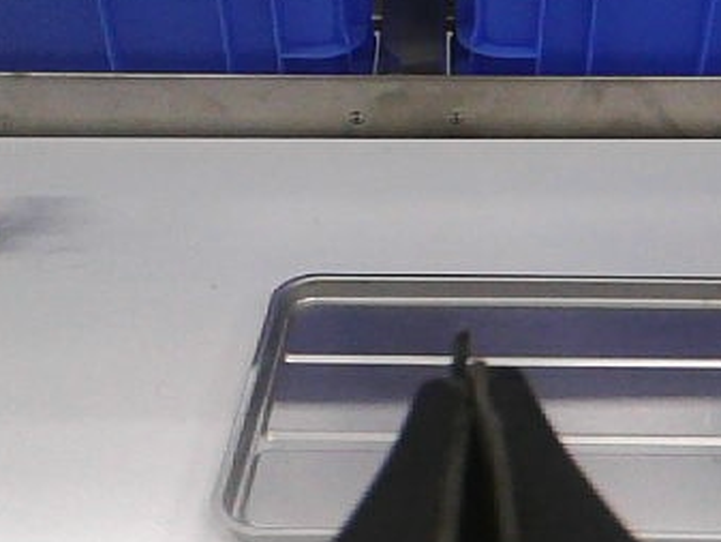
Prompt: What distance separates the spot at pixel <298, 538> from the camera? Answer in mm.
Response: Around 342 millimeters.

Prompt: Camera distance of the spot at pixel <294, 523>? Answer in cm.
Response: Around 35.0 centimeters.

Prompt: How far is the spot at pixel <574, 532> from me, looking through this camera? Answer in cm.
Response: Around 8.3 centimeters.

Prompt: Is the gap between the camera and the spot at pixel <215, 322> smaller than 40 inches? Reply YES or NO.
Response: YES.

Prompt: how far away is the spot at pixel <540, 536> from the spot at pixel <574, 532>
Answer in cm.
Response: Around 0.3 centimeters.

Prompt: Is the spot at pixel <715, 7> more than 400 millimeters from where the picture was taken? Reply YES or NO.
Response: YES.

